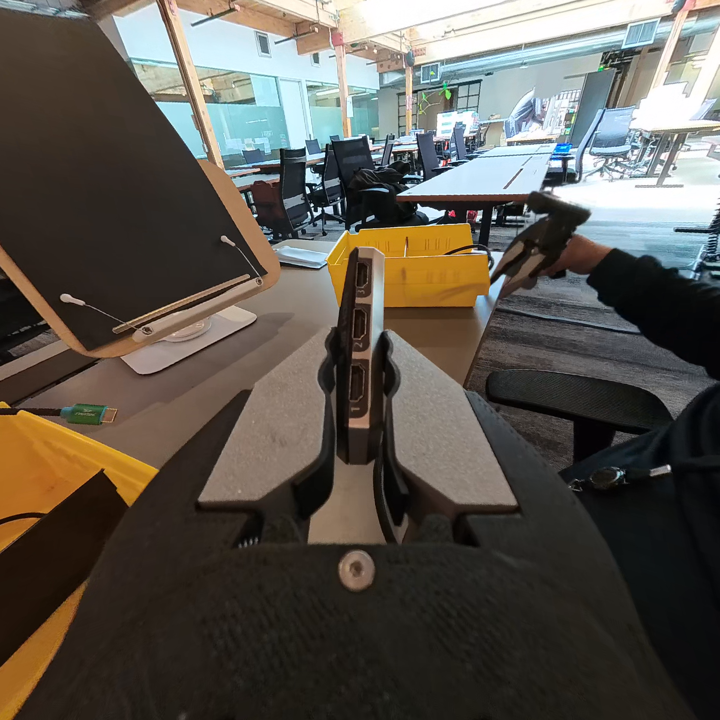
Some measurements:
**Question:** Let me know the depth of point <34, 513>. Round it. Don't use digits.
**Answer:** twenty-nine centimetres

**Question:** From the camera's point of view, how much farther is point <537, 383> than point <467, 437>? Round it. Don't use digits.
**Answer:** forty centimetres

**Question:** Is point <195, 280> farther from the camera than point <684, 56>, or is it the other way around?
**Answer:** point <684, 56>

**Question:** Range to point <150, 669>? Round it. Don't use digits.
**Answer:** four centimetres

